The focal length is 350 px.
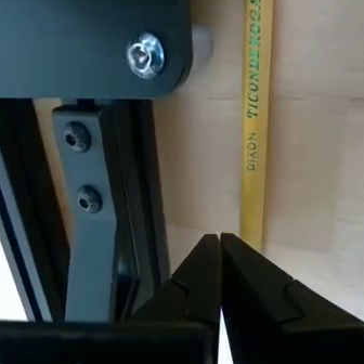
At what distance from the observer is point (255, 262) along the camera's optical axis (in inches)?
3.14

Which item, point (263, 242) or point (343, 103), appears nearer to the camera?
point (343, 103)

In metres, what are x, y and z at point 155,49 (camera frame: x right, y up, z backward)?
(-0.006, 0.030, -0.078)

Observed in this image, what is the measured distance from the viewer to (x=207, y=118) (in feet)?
0.345

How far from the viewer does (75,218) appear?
108 millimetres

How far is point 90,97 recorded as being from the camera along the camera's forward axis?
91 mm

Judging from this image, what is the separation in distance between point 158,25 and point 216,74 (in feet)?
0.087

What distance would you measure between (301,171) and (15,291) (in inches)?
7.12

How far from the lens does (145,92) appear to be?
3.30 inches

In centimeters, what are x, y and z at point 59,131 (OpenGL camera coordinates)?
(-3.5, 1.4, -10.0)

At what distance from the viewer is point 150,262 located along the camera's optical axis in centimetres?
12.4

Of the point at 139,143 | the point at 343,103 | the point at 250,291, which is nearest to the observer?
the point at 250,291

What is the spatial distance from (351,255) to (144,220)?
0.215 ft

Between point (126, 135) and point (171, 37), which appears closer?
point (171, 37)

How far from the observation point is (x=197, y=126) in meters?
0.108

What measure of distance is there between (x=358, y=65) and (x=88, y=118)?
0.227 feet

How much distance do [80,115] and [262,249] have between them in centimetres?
7.2

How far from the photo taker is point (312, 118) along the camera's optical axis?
0.094m

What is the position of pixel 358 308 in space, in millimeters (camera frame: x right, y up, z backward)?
(56, -40, -112)

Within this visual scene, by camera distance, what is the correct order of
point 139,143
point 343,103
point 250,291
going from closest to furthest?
point 250,291, point 343,103, point 139,143

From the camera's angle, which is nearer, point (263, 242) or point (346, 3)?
point (346, 3)

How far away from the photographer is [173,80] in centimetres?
8.0
